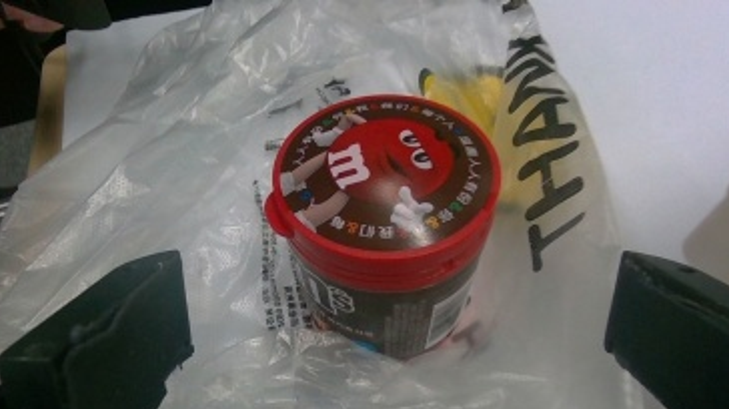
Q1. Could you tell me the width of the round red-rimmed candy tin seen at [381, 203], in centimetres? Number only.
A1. 5.8

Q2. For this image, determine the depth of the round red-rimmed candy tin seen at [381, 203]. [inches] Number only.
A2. 4.4

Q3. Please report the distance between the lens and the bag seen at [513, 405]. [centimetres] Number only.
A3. 12.5

